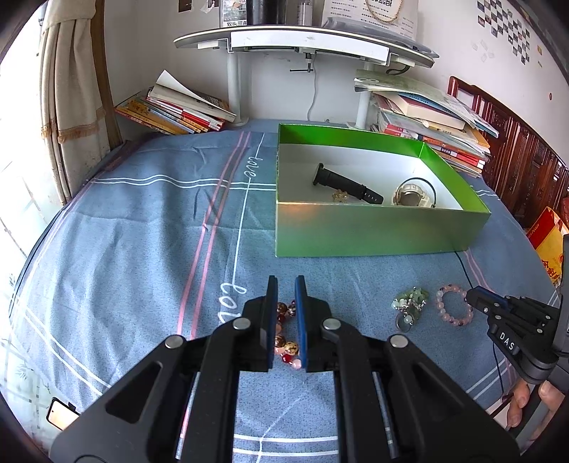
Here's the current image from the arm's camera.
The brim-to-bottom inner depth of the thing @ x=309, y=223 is 7 cm.
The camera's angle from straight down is 43 degrees.
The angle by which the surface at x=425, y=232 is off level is 90 degrees.
